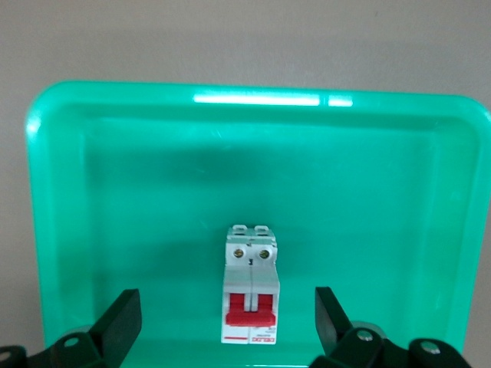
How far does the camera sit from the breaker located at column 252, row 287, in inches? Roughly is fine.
7in

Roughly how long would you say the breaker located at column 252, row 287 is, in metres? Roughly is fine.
0.08m

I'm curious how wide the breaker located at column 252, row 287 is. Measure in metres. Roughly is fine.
0.04m

